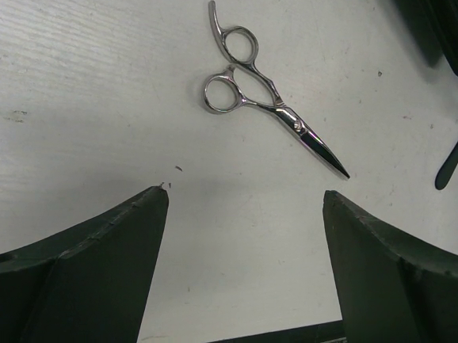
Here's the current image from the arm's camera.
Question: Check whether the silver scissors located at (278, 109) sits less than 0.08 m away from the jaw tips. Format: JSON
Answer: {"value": false}

